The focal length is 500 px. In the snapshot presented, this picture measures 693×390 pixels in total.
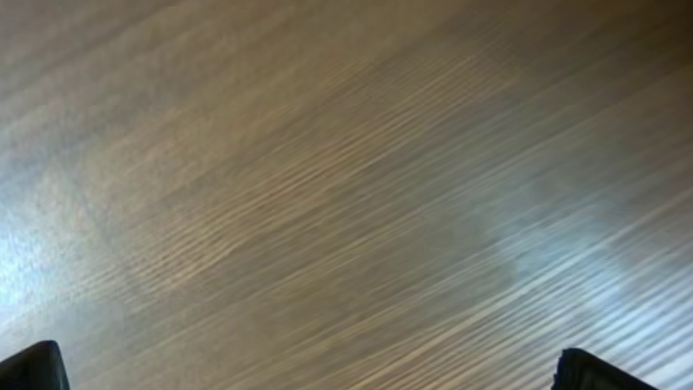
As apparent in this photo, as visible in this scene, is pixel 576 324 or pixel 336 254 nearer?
pixel 336 254

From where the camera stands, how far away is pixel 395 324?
33.1cm

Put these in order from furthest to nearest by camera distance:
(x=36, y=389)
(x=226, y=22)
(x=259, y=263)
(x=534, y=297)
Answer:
(x=534, y=297), (x=259, y=263), (x=226, y=22), (x=36, y=389)

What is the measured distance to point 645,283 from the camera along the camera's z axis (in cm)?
34.9

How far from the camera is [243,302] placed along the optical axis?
31.5cm

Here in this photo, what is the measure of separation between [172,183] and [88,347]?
0.391ft

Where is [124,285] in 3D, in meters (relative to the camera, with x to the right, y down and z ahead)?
(-0.137, 0.056, 0.303)

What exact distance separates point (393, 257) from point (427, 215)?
3.4 centimetres

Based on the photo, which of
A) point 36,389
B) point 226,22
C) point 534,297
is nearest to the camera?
point 36,389

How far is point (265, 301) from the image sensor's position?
317 millimetres

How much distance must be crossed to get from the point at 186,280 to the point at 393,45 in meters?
0.190

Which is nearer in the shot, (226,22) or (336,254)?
(226,22)

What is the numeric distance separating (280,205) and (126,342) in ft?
0.434

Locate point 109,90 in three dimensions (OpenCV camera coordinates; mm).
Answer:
(-137, -60, 279)

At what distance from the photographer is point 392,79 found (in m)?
0.299

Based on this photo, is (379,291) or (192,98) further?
(379,291)

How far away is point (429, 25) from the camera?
296 millimetres

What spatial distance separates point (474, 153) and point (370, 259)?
0.092m

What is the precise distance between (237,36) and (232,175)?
3.19 inches

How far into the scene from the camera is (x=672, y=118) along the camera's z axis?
0.327 m

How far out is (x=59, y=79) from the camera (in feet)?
0.901

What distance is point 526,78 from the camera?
0.309 m

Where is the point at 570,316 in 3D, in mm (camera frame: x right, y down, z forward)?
(150, 81, 347)
